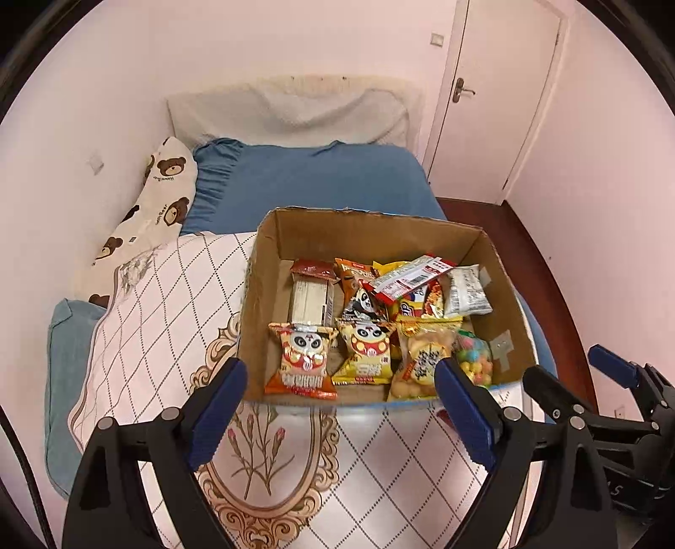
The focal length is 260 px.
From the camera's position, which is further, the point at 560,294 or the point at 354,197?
the point at 560,294

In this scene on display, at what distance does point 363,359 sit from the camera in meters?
0.290

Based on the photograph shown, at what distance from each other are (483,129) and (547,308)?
4.324 feet

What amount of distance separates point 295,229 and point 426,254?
0.696 ft

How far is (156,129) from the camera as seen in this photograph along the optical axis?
100.1cm

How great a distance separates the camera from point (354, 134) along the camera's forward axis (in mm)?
1350

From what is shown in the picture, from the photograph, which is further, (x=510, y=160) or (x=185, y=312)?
(x=510, y=160)

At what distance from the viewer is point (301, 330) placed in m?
0.302

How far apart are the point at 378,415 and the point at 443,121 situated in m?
1.754

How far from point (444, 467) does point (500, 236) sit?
6.367ft

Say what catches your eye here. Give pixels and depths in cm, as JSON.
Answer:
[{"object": "white diamond-pattern quilt", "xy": [169, 304], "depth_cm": 36.6}, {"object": "long red-and-white packet", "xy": [411, 277], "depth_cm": 35.6}, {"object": "bear-print pillow", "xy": [160, 199], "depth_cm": 93.9}, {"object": "blue sheet", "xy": [312, 182], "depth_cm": 114.7}]

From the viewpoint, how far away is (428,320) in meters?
0.288

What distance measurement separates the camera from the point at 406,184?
3.887ft

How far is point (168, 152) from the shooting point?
0.995 metres

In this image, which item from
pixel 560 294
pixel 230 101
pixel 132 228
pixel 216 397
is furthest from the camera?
pixel 560 294

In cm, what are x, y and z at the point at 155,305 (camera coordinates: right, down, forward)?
(-31.2, 3.4, 36.6)

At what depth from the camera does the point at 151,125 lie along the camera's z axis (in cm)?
94.2

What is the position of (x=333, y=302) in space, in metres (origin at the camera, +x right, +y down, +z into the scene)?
(-0.006, 0.025, 0.379)
